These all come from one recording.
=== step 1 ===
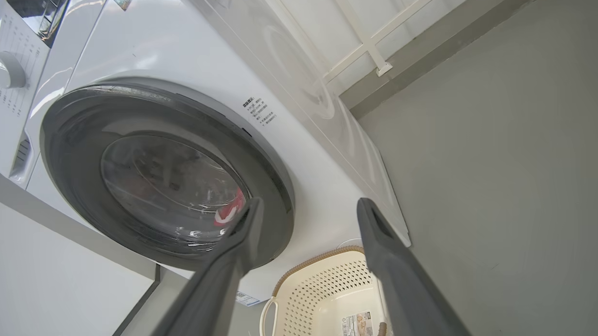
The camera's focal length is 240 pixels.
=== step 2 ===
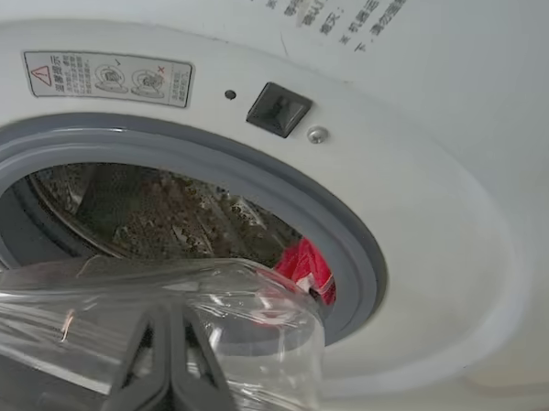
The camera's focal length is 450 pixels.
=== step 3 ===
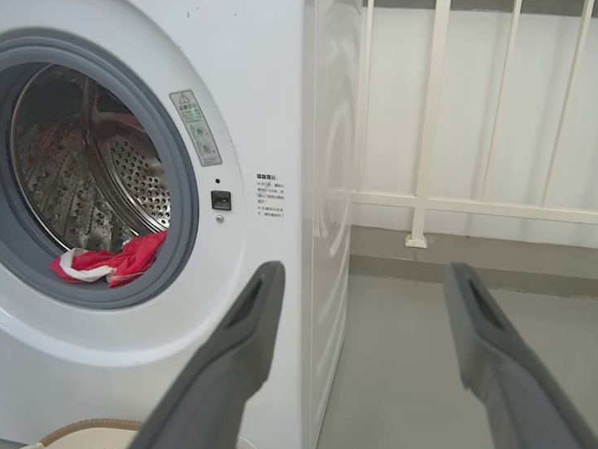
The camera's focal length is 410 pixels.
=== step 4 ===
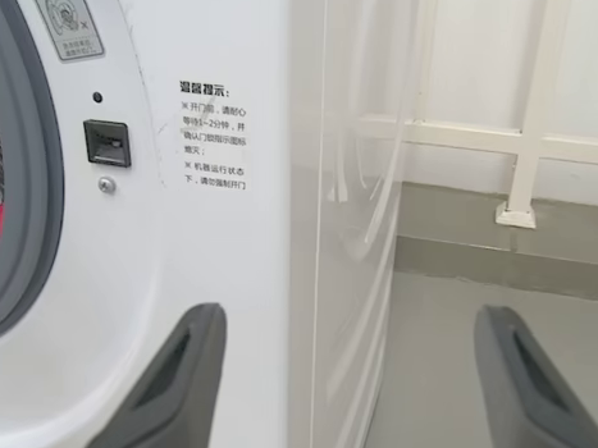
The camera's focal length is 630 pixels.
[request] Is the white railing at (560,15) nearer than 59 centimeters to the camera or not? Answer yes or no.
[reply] no
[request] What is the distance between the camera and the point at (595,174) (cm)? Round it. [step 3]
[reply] about 125 centimeters
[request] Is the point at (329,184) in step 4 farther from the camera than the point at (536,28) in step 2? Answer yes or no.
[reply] yes
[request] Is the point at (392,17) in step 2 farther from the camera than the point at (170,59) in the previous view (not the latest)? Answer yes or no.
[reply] no
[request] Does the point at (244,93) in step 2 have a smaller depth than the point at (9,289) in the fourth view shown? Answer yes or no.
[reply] yes
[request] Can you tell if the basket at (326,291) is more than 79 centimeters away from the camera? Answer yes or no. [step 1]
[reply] no
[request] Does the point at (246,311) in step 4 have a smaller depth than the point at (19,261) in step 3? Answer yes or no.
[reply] yes
